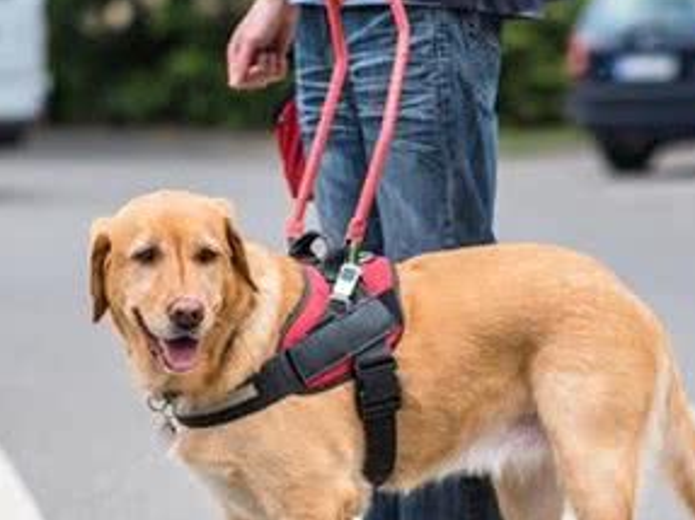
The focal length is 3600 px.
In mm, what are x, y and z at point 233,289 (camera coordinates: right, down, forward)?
(-182, 46, 5767)

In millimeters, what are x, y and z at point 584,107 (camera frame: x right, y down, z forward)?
(1839, -1182, 27923)

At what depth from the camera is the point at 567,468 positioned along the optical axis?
19.7 ft

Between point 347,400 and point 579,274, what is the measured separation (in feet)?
1.55

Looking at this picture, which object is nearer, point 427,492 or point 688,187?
point 427,492

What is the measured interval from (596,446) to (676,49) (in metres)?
21.5

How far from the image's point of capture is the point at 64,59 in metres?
40.2

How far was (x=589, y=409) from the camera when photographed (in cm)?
600

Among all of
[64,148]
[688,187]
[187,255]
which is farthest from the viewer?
[64,148]

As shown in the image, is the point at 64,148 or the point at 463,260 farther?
the point at 64,148

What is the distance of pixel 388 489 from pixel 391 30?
3.04 feet

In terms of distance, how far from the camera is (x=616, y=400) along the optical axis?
19.7 ft

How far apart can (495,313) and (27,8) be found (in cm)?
2168

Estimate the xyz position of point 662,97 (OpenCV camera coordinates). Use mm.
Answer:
(2398, -1236, 27451)

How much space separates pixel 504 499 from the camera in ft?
20.9

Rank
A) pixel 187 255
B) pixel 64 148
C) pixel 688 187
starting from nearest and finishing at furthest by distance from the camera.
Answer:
pixel 187 255
pixel 688 187
pixel 64 148

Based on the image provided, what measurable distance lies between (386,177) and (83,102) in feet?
112

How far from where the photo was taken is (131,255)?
5.69m

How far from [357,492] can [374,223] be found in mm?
883

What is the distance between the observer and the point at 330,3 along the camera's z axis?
6270 millimetres

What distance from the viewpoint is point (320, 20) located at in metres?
6.59

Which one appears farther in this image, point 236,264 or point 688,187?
point 688,187

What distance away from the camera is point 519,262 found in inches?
239
